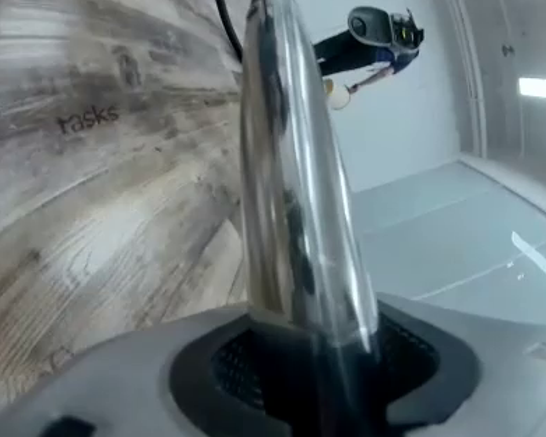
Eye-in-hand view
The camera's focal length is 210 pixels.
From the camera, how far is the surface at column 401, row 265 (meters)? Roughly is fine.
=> 1.76 m.
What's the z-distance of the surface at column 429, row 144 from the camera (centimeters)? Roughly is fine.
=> 264 cm.
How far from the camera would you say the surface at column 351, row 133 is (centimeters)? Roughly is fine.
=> 282 cm.
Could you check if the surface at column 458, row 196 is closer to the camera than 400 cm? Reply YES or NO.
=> YES.
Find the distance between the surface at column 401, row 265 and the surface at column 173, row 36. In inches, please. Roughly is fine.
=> 86 in.
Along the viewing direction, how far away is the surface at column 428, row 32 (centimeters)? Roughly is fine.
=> 180 cm.
